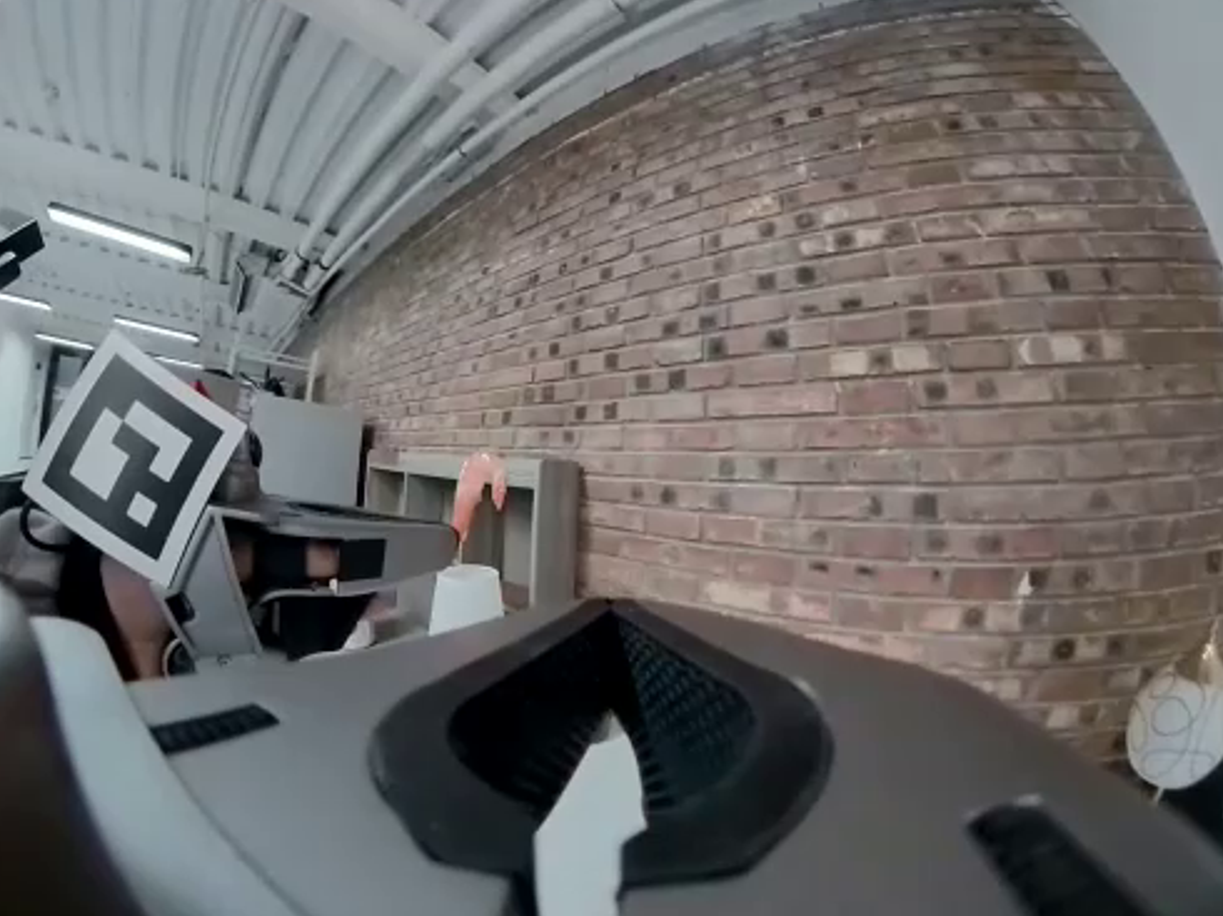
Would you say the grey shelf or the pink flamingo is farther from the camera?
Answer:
The grey shelf
